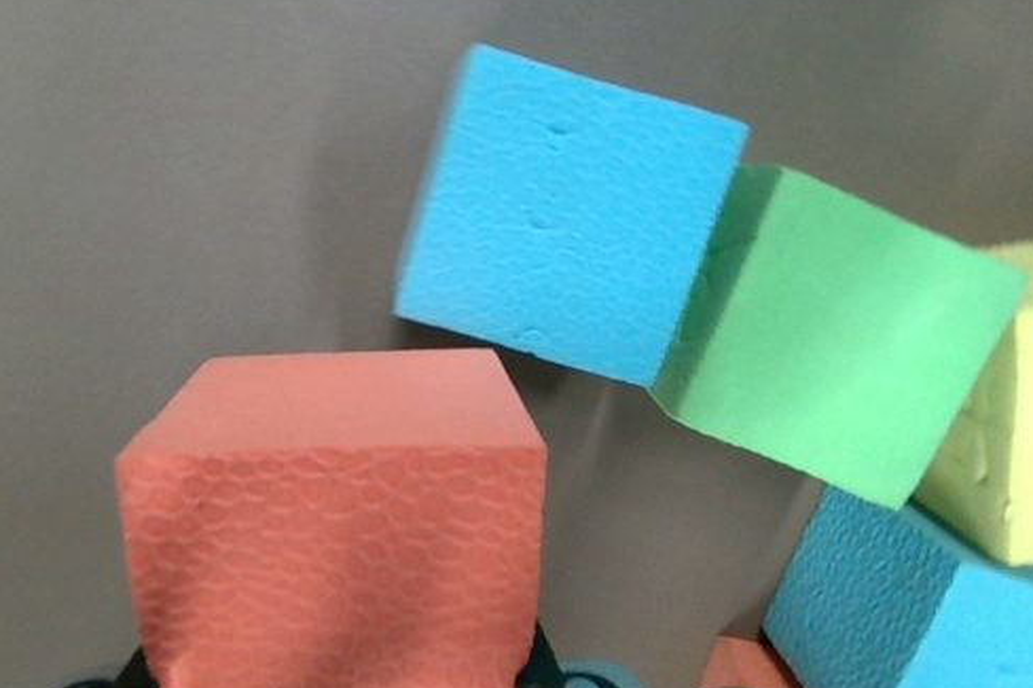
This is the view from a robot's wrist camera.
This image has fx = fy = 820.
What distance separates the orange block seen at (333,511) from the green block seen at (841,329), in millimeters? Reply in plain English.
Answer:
The orange block seen at (333,511) and the green block seen at (841,329) sit about 124 mm from each other.
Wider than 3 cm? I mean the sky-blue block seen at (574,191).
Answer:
yes
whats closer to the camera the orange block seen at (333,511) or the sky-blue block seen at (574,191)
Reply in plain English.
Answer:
In the comparison between the orange block seen at (333,511) and the sky-blue block seen at (574,191), the closer to the camera is the orange block.
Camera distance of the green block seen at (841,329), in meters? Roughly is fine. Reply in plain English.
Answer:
From the viewpoint of this photo, the green block seen at (841,329) is 0.18 m away.
